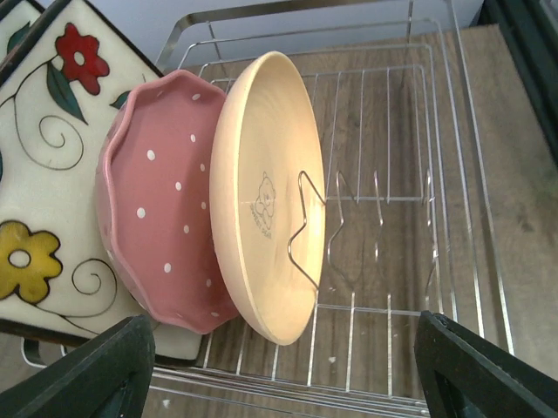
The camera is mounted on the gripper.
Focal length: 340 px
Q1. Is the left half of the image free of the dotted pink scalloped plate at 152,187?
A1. No.

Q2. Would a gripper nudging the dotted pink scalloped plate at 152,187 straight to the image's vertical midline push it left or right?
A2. Right.

